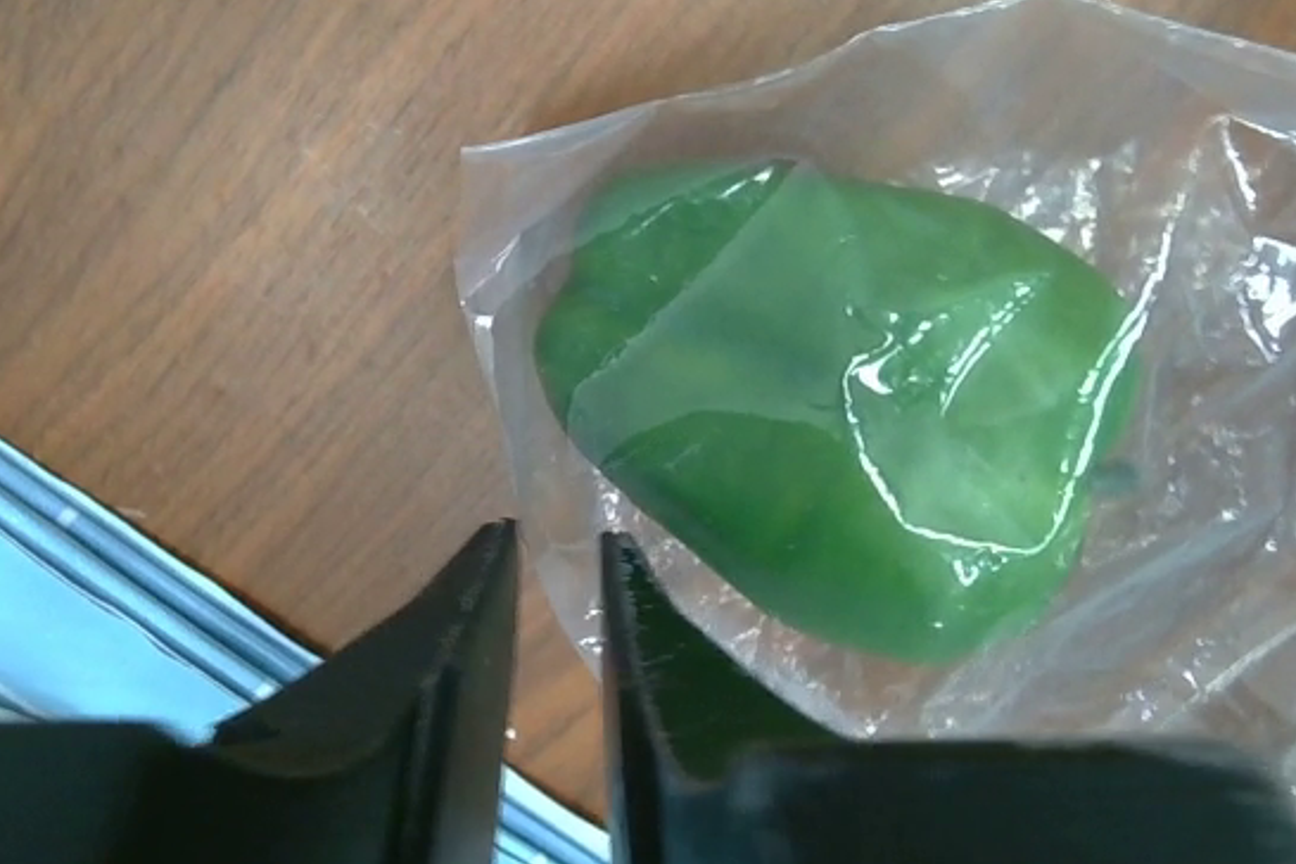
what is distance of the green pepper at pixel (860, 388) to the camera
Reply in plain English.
The range from the camera to the green pepper at pixel (860, 388) is 137 mm.
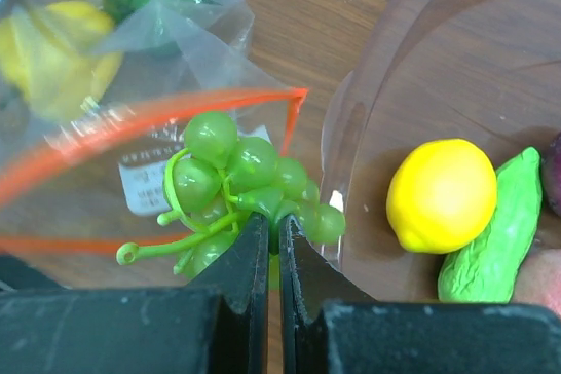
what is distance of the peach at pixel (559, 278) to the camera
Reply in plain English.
The range from the camera to the peach at pixel (559, 278) is 252 mm.
